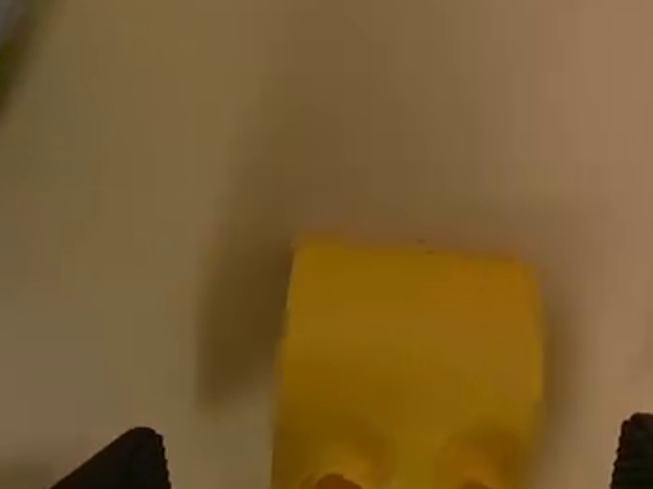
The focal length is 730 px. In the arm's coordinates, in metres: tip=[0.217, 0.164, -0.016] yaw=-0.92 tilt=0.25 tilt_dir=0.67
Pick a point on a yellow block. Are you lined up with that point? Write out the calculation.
Yellow block: pixel (415, 349)
Spot straight below the gripper: (392, 461)
Offset right in the image ≈ 0.003 m
Offset up in the image ≈ 0.018 m
Image right, in the arm's axes = (cos(yaw), sin(yaw)) = (cos(-0.92), sin(-0.92)) = (0.606, -0.796)
Image up, in the arm's axes = (-sin(yaw), cos(yaw)) = (0.796, 0.606)
Move = offset right × image right + offset up × image up = 0.003 × (0.606, -0.796) + 0.018 × (0.796, 0.606) = (0.016, 0.009) m
Target = tip + move = (0.217, 0.164) + (0.016, 0.009) = (0.233, 0.173) m
Length of the move = √(0.016² + 0.009²) = 0.018 m
Lined up (within 0.02 m)? 0.018 < 0.02, so yes
